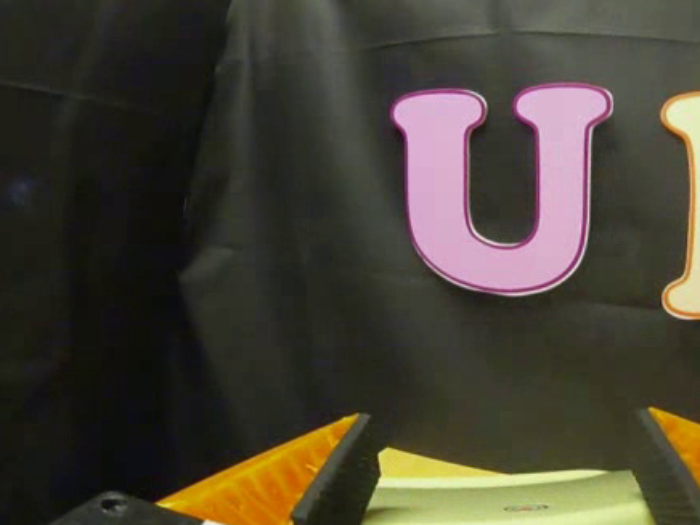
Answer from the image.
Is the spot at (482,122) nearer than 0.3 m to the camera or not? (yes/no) no
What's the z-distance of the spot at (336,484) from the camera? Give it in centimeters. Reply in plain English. The depth of the spot at (336,484) is 12.0 cm.
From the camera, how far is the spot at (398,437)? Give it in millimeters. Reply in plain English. Measured from the camera, the spot at (398,437) is 848 mm away.
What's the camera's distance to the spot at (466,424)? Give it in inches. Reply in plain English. Looking through the camera, the spot at (466,424) is about 29.6 in away.
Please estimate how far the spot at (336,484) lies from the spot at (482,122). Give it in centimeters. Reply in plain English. Going straight from the spot at (336,484) to the spot at (482,122) covers 58.1 cm.
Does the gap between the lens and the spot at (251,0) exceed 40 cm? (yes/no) yes
